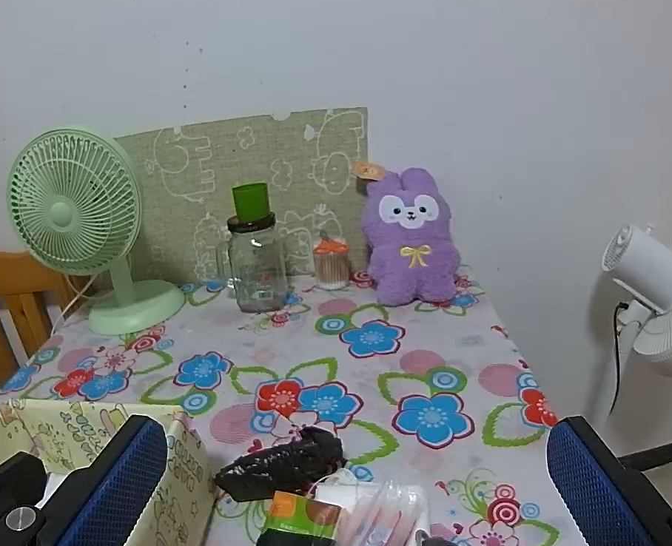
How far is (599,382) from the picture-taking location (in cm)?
91.7

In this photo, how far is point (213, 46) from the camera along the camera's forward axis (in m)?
0.676

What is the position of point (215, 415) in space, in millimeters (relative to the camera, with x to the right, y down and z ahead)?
(-132, 153, 467)

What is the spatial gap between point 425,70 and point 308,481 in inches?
24.95

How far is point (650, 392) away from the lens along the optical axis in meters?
0.953

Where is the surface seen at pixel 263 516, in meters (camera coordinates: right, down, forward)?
(-0.063, 0.202, 0.340)

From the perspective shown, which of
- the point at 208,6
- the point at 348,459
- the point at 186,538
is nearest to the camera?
the point at 186,538

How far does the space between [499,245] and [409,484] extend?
0.553m

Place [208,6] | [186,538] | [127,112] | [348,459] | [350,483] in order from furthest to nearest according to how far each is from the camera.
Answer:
1. [127,112]
2. [208,6]
3. [348,459]
4. [350,483]
5. [186,538]

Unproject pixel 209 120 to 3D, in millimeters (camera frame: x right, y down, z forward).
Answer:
(-215, -260, 725)

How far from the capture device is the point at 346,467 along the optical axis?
15.15 inches

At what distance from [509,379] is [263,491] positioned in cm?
29.6

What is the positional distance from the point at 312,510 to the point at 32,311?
0.834 m

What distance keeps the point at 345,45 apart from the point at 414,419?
576 millimetres

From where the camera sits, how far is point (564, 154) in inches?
28.88

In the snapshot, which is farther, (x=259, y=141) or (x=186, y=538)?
(x=259, y=141)

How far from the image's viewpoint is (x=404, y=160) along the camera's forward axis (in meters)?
0.749

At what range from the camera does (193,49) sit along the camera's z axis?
2.223ft

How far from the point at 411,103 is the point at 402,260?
10.60 inches

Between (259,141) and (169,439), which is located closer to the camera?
(169,439)

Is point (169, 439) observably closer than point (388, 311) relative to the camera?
Yes

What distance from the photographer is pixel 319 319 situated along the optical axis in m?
0.656

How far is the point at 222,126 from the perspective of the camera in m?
0.730
